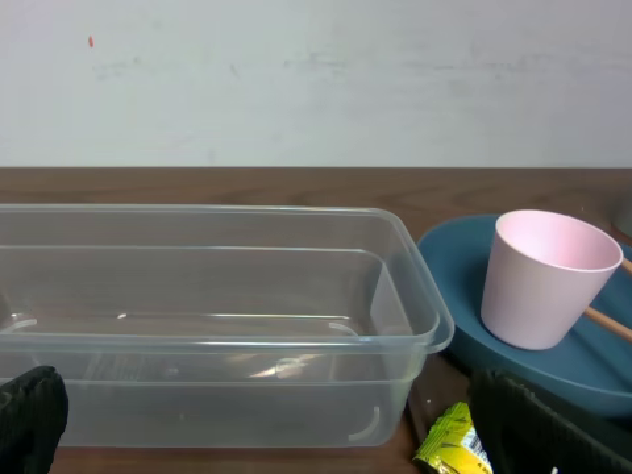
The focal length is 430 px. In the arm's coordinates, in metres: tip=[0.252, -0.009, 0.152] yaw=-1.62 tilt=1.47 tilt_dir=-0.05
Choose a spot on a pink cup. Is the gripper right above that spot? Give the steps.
Pink cup: pixel (531, 300)
Where the gripper would land: below the picture
Offset right in the picture ≈ 0.179 m
Offset up in the picture ≈ 0.157 m
Picture right, in the arm's axes = (cos(yaw), sin(yaw)) = (cos(-1.62), sin(-1.62)) = (-0.049, -0.999)
Picture up, in the arm's axes = (-sin(yaw), cos(yaw)) = (0.999, -0.049)
Move = offset right * picture right + offset up * picture up = 0.179 * (-0.049, -0.999) + 0.157 * (0.999, -0.049) = (0.148, -0.187) m
Target = tip + move = (0.252, -0.009) + (0.148, -0.187) = (0.400, -0.196) m
Length of the move = sqrt(0.148^2 + (-0.187)^2) = 0.238 m
Lined up (within 0.02 m)? 0.238 >= 0.02, so no
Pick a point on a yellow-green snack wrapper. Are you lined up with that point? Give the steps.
Yellow-green snack wrapper: pixel (452, 452)
Where the gripper would land: below the picture
Offset right in the picture ≈ 0.103 m
Offset up in the picture ≈ 0.069 m
Picture right, in the arm's axes = (cos(yaw), sin(yaw)) = (cos(-1.62), sin(-1.62)) = (-0.049, -0.999)
Picture up, in the arm's axes = (-sin(yaw), cos(yaw)) = (0.999, -0.049)
Move = offset right * picture right + offset up * picture up = 0.103 * (-0.049, -0.999) + 0.069 * (0.999, -0.049) = (0.064, -0.106) m
Target = tip + move = (0.252, -0.009) + (0.064, -0.106) = (0.316, -0.115) m
Length of the move = sqrt(0.064^2 + (-0.106)^2) = 0.124 m
Lined up (within 0.02 m)? 0.124 >= 0.02, so no
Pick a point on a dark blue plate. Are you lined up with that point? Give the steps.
Dark blue plate: pixel (595, 369)
Where the gripper would land: below the picture
Offset right in the picture ≈ 0.237 m
Offset up in the picture ≈ 0.145 m
Picture right, in the arm's axes = (cos(yaw), sin(yaw)) = (cos(-1.62), sin(-1.62)) = (-0.049, -0.999)
Picture up, in the arm's axes = (-sin(yaw), cos(yaw)) = (0.999, -0.049)
Move = offset right * picture right + offset up * picture up = 0.237 * (-0.049, -0.999) + 0.145 * (0.999, -0.049) = (0.133, -0.244) m
Target = tip + move = (0.252, -0.009) + (0.133, -0.244) = (0.385, -0.253) m
Length of the move = sqrt(0.133^2 + (-0.244)^2) = 0.278 m
Lined up (within 0.02 m)? 0.278 >= 0.02, so no
